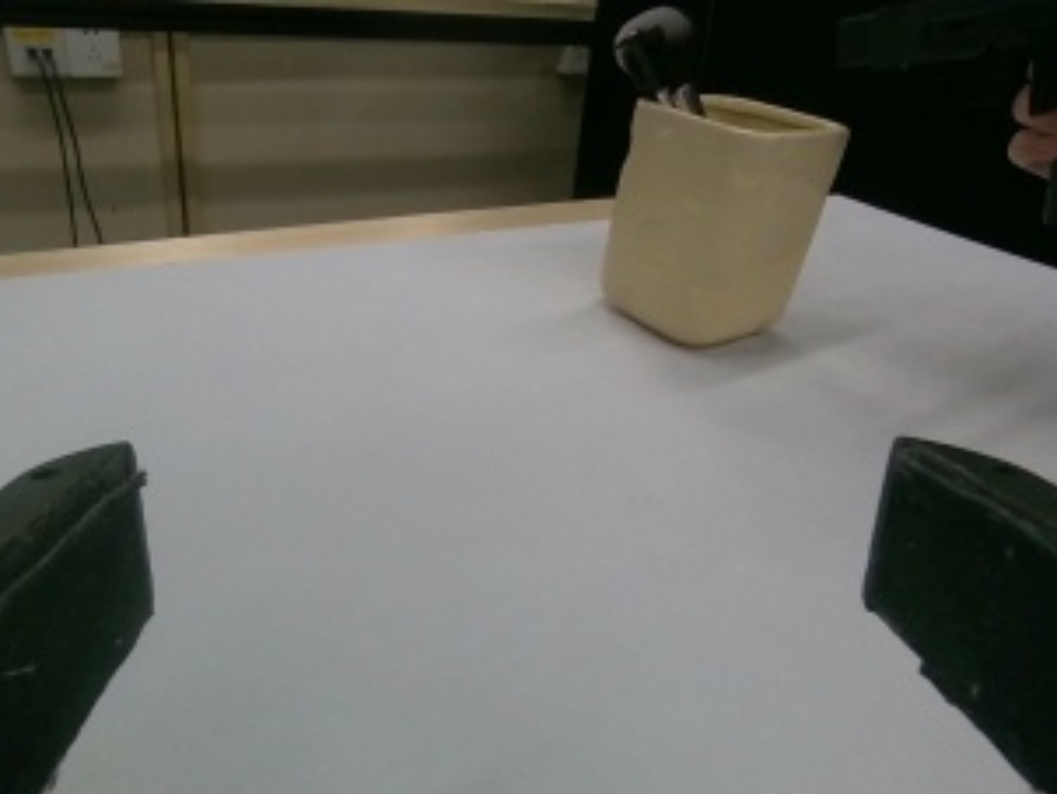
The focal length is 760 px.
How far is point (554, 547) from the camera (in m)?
0.253
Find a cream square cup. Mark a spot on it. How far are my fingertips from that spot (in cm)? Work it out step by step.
Where the fingertips would meet: pixel (496, 470), depth ≈ 11.4 cm
Cream square cup: pixel (726, 176), depth ≈ 33.8 cm
Forward = object depth - fingertip depth = 33.8 - 11.4 = 22.4 cm
Right of the fingertips ≈ 12.2 cm
Down from the fingertips ≈ -11.7 cm
Distance = √(forward² + right² + down²) = √(22.4² + 12.2² + (-11.7)²) = 28.1 cm
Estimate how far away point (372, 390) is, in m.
0.328
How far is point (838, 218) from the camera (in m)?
0.626
